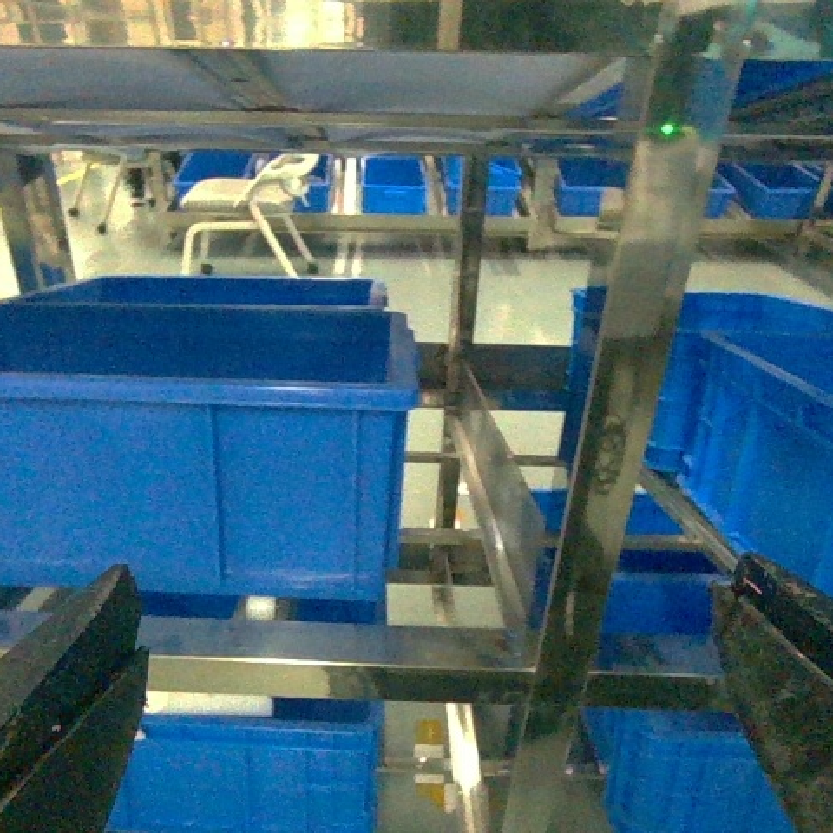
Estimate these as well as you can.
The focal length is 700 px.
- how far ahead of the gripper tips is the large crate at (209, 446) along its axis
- 0.329 meters
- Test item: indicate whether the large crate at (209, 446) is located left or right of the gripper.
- Left
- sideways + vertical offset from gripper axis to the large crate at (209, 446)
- 0.117 meters left / 0.180 meters down
